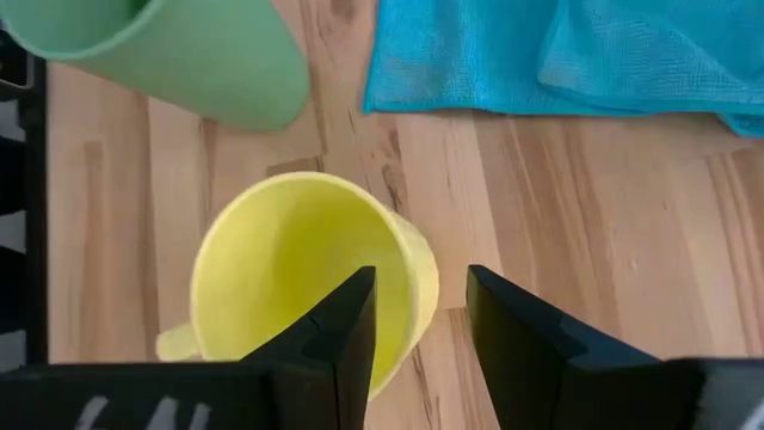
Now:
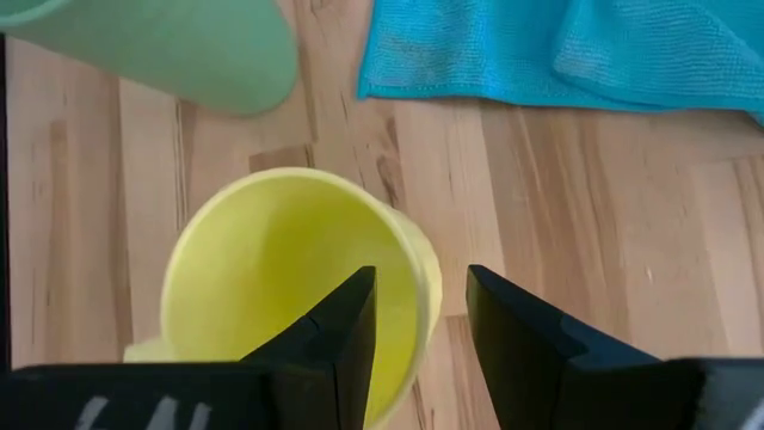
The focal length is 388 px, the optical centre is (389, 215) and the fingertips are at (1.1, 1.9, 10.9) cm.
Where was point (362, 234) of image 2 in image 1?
[367, 234]
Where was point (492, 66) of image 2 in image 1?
[483, 80]
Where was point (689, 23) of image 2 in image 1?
[655, 37]
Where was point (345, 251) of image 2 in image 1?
[352, 250]
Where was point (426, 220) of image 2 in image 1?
[426, 221]
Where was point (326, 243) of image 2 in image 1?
[336, 243]
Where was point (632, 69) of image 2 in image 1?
[608, 79]
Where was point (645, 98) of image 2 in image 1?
[621, 104]
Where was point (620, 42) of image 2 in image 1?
[596, 55]
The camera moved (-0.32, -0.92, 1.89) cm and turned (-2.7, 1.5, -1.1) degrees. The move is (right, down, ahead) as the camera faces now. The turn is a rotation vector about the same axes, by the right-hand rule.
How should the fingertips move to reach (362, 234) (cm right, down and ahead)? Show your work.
Same point in image 1: (367, 234)
Lens distortion: small
With the camera's turn undone = (367, 234) rotated by (2.7, -1.5, 1.1) degrees = (357, 215)
Disparity in y = 215 - 234 = -19 px
Pixels from centre = 215 - 215 = 0 px
Depth = (focal length × move down - pixels from centre × move ahead) / disparity = (388 × (-0.92) - 0 × 1.89) / (-19) = (-356.96 - 0) / (-19) = -356.96 / (-19) = 18.8 cm
Right of the camera = (x - centre x) × depth / focal length = (362 - 389) × 18.8 / 388 = -1.3 cm
Down from the camera = (y - centre y) × depth / focal length = (234 - 215) × 18.8 / 388 = 0.9 cm
Offset = (right, down, depth) - fingertips = (-1.3, 0.9, 18.8) - (1.1, 1.9, 10.9) = (-2.4, -1.0, 7.9) cm
Between the fingers? no
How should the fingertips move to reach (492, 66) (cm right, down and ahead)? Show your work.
Same point in image 1: (483, 80)
Lens distortion: small
With the camera's turn undone = (483, 80) rotated by (2.7, -1.5, 1.1) degrees = (477, 62)
Disparity in x = 477 - 492 = -15 px
Pixels from centre = 477 - 389 = 88 px
Depth = (focal length × move right - pixels from centre × move ahead) / disparity = (388 × (-0.32) - 88 × 1.89) / (-15) = (-124.16 - 166.32) / (-15) = -290.48 / (-15) = 19.4 cm
Right of the camera = (x - centre x) × depth / focal length = (492 - 389) × 19.4 / 388 = 5.1 cm
Down from the camera = (y - centre y) × depth / focal length = (66 - 215) × 19.4 / 388 = -7.5 cm
Offset = (right, down, depth) - fingertips = (5.1, -7.5, 19.4) - (1.1, 1.9, 10.9) = (4.0, -9.4, 8.5) cm
Between the fingers? no
